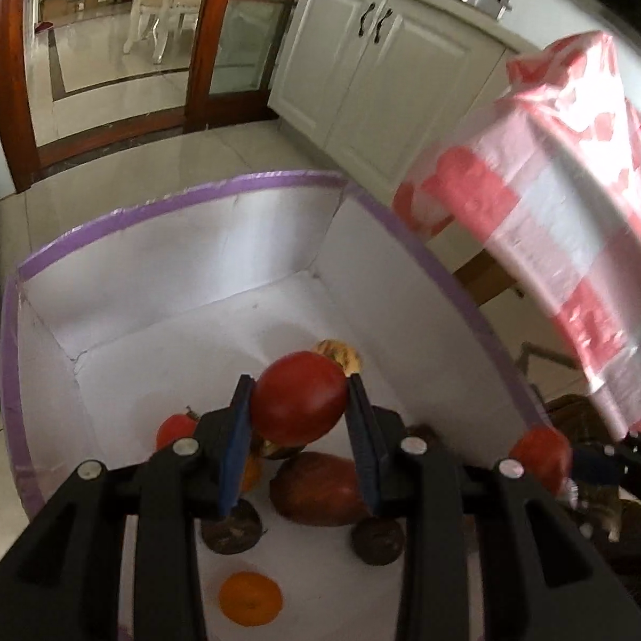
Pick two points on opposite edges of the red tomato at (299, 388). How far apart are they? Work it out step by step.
Real span ≈ 3.4 cm
Edge pixels: (299, 351), (299, 447)
Span in the image = 447 - 351 = 96 px
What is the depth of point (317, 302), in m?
0.30
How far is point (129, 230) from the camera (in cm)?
16.7
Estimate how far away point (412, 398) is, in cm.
25.9
